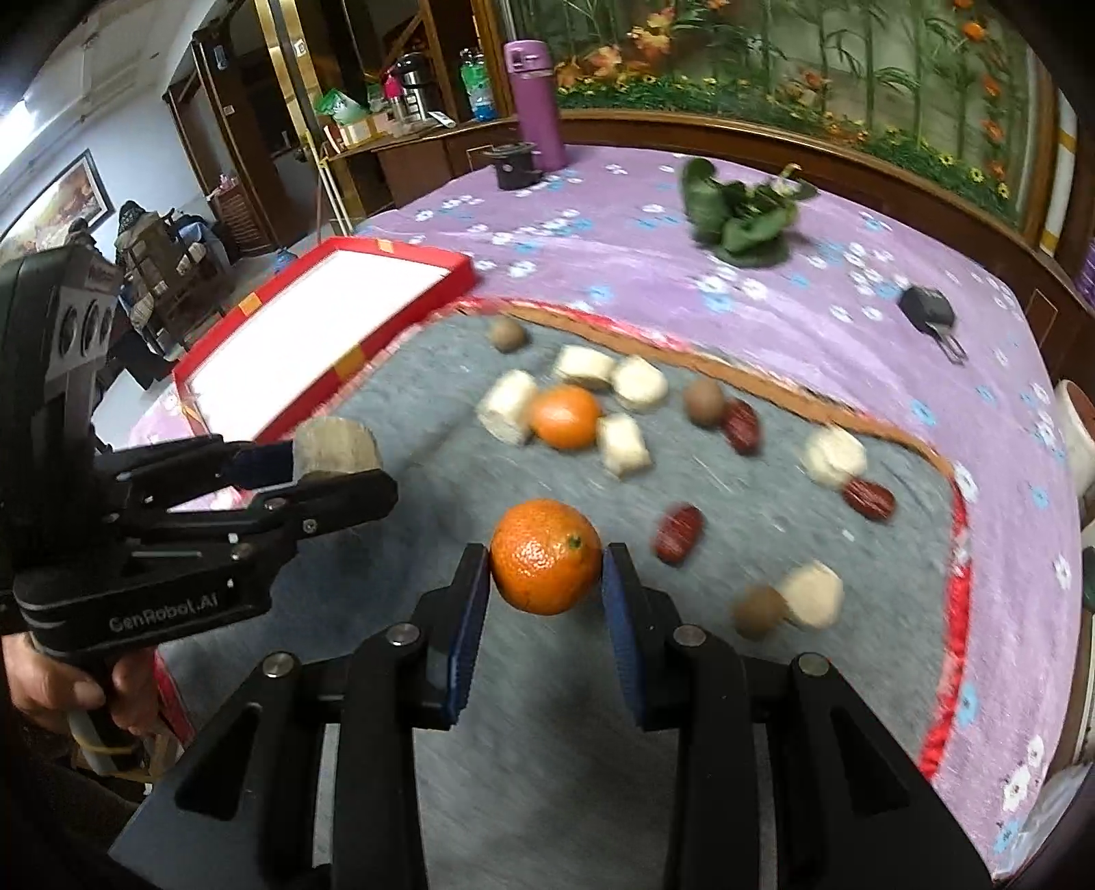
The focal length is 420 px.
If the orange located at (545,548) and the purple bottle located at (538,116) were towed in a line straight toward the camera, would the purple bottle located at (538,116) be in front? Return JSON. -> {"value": "no"}
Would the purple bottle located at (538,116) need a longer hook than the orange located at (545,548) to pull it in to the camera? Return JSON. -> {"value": "yes"}
